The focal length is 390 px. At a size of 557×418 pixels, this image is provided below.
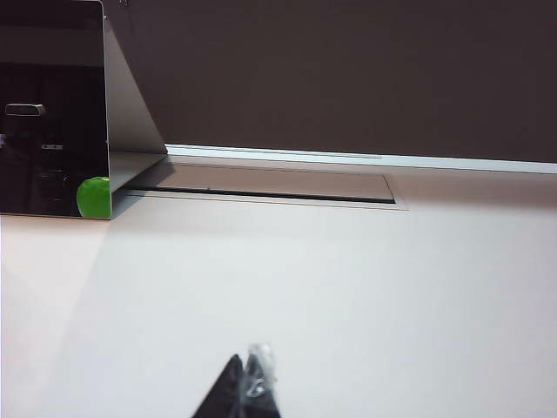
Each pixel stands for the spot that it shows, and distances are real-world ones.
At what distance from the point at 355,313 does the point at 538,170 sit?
1.623 feet

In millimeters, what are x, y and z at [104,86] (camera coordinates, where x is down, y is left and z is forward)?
(-130, 192, 427)

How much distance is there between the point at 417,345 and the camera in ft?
1.017

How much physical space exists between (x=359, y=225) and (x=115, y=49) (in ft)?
1.131

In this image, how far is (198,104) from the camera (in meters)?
0.606

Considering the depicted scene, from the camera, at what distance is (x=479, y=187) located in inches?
23.07

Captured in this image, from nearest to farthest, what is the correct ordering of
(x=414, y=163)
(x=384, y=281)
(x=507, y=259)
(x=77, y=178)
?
(x=384, y=281), (x=507, y=259), (x=77, y=178), (x=414, y=163)

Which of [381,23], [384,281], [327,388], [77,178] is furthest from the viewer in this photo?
[381,23]

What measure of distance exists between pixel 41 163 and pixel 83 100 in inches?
3.42

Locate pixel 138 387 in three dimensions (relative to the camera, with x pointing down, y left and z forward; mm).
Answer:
(120, 97, 266)

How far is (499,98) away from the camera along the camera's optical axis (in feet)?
1.942

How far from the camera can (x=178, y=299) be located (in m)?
0.344

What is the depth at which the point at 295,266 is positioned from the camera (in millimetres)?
395

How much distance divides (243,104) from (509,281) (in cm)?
42.3

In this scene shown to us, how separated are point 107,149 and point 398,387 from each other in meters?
0.374

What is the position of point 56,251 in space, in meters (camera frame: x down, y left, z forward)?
(0.044, 0.229, 0.400)

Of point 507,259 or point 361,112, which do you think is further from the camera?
point 361,112

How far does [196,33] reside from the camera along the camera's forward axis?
556 mm

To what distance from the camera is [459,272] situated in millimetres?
398

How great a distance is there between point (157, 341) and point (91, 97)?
28.0 centimetres

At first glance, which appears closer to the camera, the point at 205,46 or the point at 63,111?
the point at 63,111

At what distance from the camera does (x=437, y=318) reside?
337mm
